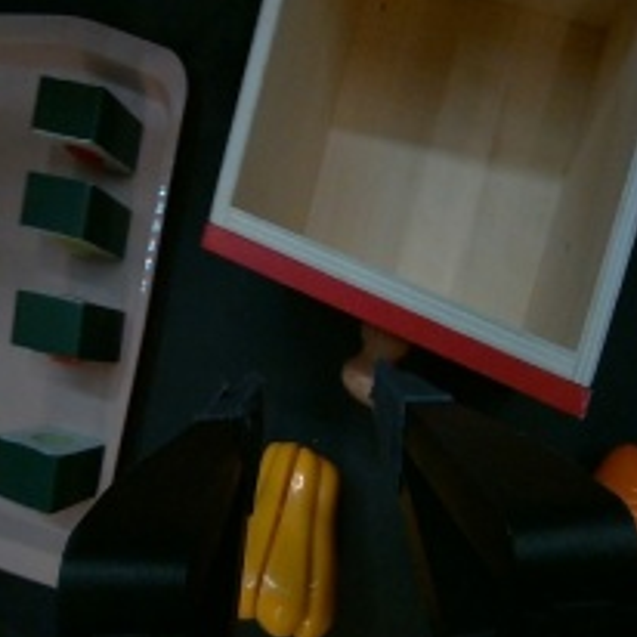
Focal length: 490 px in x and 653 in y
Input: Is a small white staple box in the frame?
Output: No
Input: How much distance separates the camera from the spot at pixel [483, 174]? (in cm)
Output: Depth: 22.4 centimetres.
Input: wooden box visible?
Output: Yes
Input: Locate the yellow bell pepper with one point. Not visible? Then just say "unknown".
Output: [295, 539]
